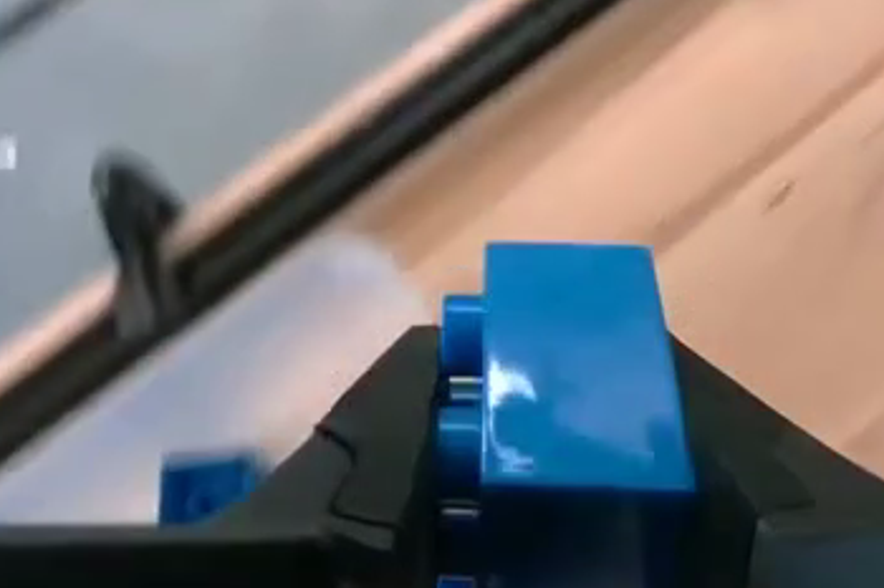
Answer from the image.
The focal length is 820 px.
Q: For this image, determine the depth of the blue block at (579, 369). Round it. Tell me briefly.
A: Measured from the camera, the blue block at (579, 369) is 0.08 m away.
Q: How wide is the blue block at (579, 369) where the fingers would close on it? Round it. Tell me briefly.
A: A gripper closing on the blue block at (579, 369) needs an opening of about 0.02 m.
